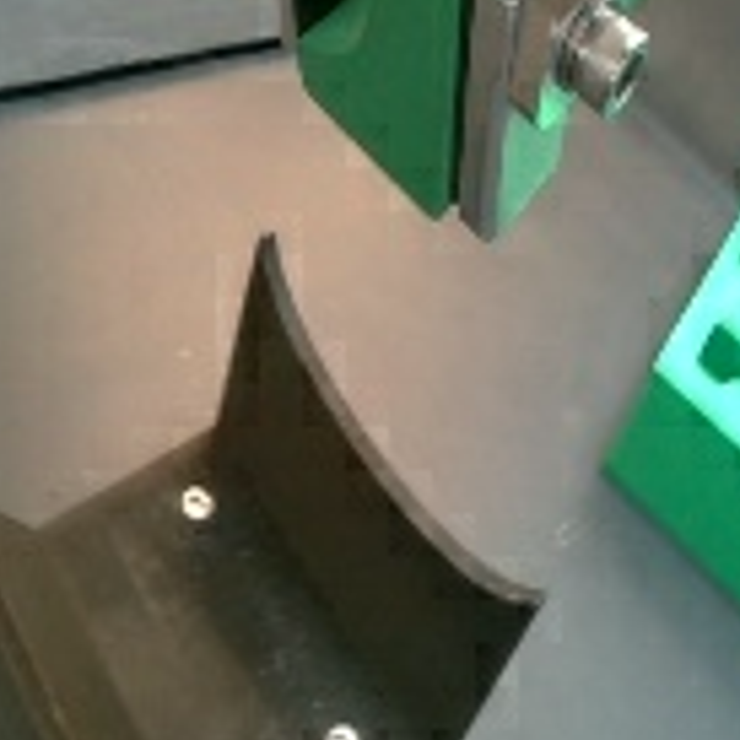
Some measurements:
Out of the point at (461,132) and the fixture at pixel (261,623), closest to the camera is the point at (461,132).
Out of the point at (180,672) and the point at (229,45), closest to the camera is the point at (180,672).
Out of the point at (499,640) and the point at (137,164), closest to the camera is the point at (499,640).
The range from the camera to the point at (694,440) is 34.9 centimetres.
